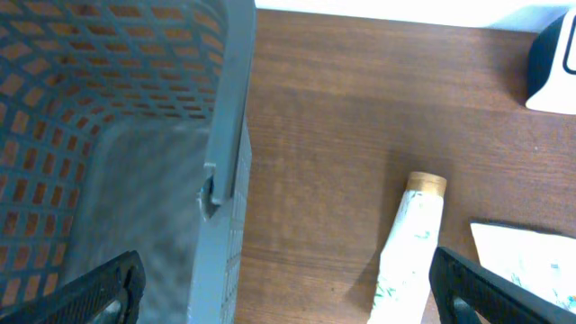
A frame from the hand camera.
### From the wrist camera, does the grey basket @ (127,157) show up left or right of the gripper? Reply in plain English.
Going by the photo, left.

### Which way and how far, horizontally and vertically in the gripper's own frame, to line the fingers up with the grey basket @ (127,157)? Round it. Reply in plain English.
Move the gripper 23cm left and 10cm down.

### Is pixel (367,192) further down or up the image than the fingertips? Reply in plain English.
In the image, pixel (367,192) appears further up.

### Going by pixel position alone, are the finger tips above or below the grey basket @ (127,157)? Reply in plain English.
In the image, the finger tips are below the grey basket @ (127,157).

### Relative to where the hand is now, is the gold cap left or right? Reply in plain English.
Right!

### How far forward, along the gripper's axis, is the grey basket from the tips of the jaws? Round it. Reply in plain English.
31cm forward.

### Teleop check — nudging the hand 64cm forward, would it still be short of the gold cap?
no

